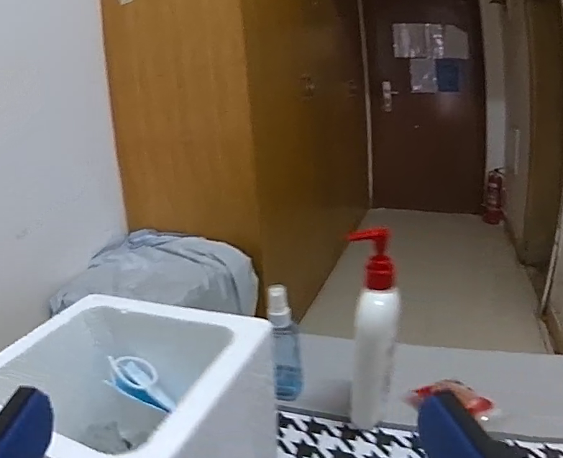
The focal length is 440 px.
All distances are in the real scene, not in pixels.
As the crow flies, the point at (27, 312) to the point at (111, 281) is 30.9 centimetres.
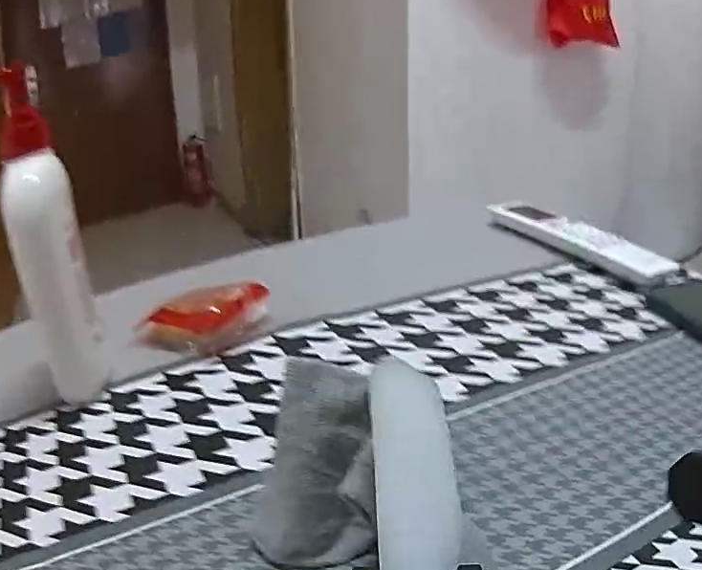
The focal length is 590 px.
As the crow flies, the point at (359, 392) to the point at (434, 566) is 9.8 centimetres.
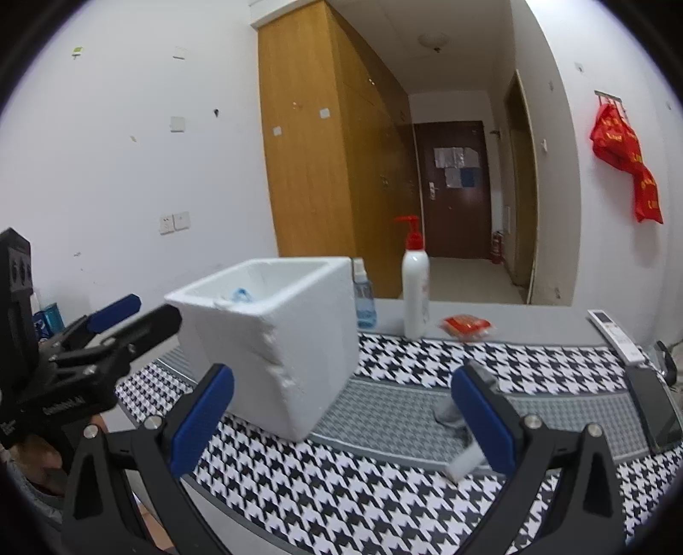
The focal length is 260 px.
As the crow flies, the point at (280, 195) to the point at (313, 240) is 39.3 centimetres.
